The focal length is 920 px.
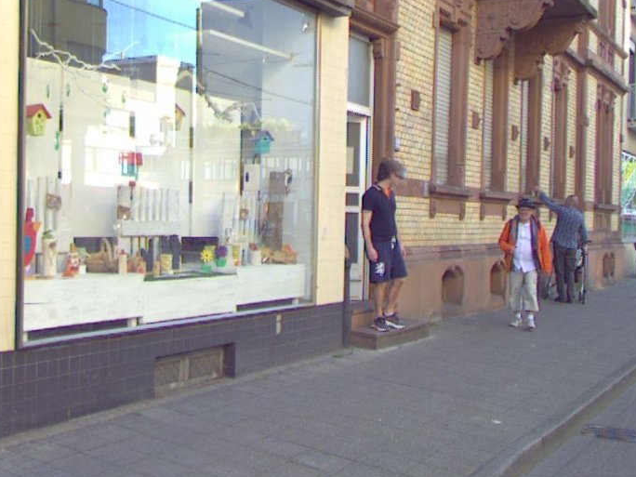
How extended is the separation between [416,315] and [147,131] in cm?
466

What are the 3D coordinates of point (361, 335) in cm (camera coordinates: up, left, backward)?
(-96, -41, -980)

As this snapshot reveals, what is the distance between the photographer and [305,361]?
27.6ft

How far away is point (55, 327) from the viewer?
5.93 metres

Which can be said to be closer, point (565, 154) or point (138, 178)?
point (138, 178)

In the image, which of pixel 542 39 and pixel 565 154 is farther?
pixel 565 154

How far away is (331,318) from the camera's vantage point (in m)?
9.23

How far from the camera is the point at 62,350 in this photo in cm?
565

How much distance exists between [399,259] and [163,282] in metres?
3.89

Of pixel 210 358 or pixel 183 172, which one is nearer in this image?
pixel 210 358

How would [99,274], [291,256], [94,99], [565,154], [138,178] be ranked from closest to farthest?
[99,274] → [94,99] → [138,178] → [291,256] → [565,154]

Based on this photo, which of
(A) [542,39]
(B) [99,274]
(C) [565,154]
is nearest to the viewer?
(B) [99,274]

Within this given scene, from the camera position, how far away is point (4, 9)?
513 cm

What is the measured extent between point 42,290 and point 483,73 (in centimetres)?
993

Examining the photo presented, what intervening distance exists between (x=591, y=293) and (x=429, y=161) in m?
7.07

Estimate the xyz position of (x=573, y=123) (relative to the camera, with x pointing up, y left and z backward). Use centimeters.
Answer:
(222, -498, -1986)

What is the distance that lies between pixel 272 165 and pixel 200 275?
2.21 m

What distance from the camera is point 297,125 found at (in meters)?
8.98

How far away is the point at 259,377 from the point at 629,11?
67.8 ft

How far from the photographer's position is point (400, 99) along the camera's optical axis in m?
11.3

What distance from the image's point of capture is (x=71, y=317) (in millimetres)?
5785

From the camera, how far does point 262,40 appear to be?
9.22 m

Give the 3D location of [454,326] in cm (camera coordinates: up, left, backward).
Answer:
(-103, -159, -1172)
